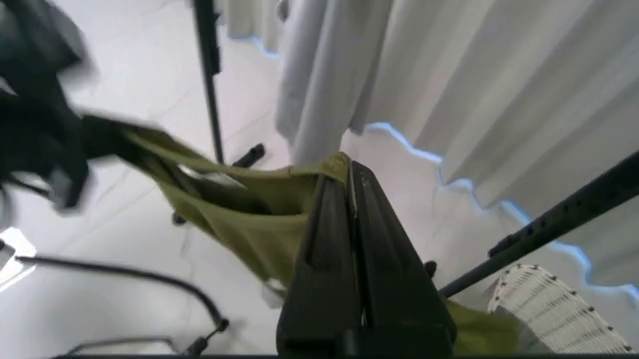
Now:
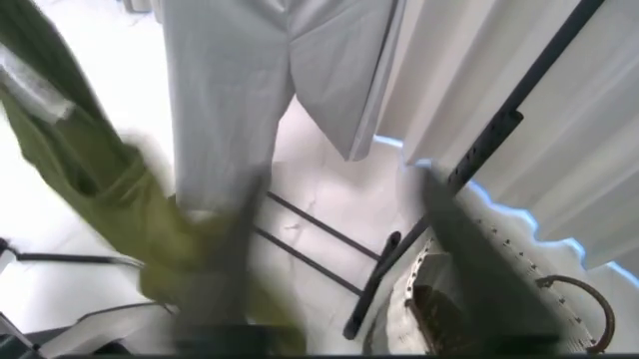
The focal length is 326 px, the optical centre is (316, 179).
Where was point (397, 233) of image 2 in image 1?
[433, 264]
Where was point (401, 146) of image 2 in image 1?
[440, 162]
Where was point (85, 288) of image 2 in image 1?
[85, 299]
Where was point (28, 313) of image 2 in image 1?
[20, 324]
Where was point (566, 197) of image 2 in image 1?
[634, 241]
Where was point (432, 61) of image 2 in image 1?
[491, 72]
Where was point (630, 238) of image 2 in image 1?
out of view
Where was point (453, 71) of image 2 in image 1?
[517, 86]
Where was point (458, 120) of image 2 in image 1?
[513, 141]
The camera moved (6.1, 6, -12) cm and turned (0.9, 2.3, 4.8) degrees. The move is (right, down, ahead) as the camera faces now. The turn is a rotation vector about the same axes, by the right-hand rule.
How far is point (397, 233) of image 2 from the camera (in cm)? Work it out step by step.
Match in image 1: (433, 264)
Lens distortion: small
Without the rotation = (433, 264) rotated by (-0.9, -2.3, -4.8) degrees = (426, 259)
Disparity in x = 426 - 397 = 29 px
Pixels from centre = 426 - 316 = 110 px
Depth = (focal length * move right - pixels from centre * move ahead) / disparity = (326 * 6.1 - 110 * (-12)) / 29 = (1988.6 - (-1320)) / 29 = 3308.6 / 29 = 114.1 cm
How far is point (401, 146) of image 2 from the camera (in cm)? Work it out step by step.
Match in image 1: (440, 162)
Lens distortion: small
Without the rotation = (440, 162) rotated by (-0.9, -2.3, -4.8) degrees = (424, 158)
Disparity in x = 424 - 401 = 23 px
Pixels from centre = 424 - 316 = 108 px
Depth = (focal length * move right - pixels from centre * move ahead) / disparity = (326 * 6.1 - 108 * (-12)) / 23 = (1988.6 - (-1296)) / 23 = 3284.6 / 23 = 142.8 cm
